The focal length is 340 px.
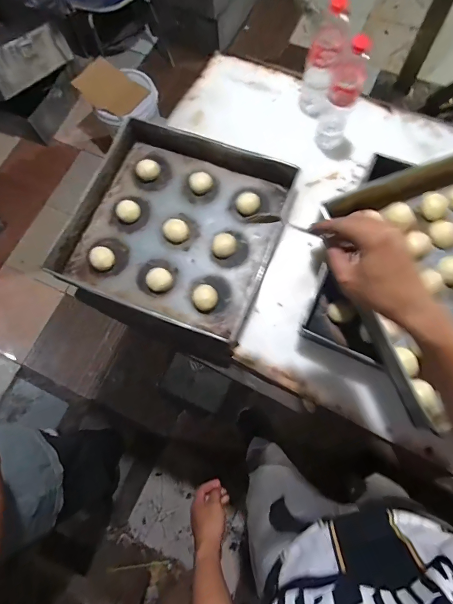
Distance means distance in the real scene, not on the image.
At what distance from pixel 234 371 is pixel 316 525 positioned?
289 mm

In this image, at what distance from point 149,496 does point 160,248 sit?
1.24m

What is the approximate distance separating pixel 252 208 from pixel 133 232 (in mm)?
269

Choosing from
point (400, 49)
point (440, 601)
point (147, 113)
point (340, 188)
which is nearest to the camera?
point (440, 601)

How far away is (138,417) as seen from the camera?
5.130 ft

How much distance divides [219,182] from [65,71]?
179.9 cm

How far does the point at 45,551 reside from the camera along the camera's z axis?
52.36 inches

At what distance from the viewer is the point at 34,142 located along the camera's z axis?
2.01 metres

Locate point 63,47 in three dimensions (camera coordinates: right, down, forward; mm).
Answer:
(-915, -1427, 1878)

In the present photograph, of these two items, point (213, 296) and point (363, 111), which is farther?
point (363, 111)

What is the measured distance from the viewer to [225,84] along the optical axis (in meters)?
0.86

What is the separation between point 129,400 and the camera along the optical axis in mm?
1586

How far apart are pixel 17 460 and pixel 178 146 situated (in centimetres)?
76.1

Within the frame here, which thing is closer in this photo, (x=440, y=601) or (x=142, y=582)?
(x=440, y=601)

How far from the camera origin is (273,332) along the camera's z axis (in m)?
0.69

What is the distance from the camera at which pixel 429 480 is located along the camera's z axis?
0.62 meters

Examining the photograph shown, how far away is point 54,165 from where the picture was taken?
6.660 ft

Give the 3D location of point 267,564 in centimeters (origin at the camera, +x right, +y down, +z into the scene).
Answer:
(6.9, 44.2, 56.5)

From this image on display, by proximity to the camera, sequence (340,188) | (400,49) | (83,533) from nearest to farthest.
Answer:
(340,188) → (83,533) → (400,49)

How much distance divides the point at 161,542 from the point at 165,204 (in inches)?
56.96

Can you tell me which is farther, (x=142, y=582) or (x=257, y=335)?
(x=142, y=582)

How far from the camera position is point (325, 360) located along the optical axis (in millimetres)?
660

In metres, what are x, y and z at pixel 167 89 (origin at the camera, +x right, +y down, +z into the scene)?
(-0.348, -1.263, 1.994)
